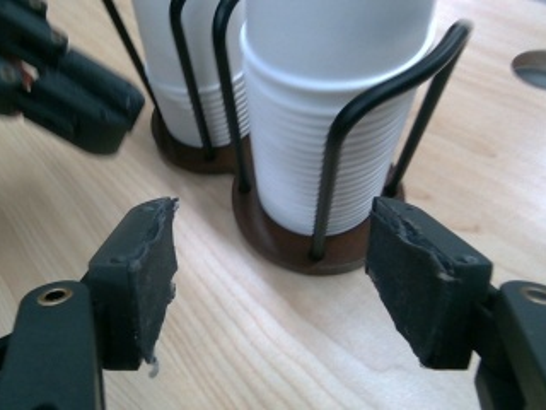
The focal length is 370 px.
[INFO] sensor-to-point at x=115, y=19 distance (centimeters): 21.7
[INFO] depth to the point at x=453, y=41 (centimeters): 12.8
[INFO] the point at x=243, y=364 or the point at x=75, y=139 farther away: point at x=243, y=364
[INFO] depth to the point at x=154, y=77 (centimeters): 22.8
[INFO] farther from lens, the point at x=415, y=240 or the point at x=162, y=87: point at x=162, y=87
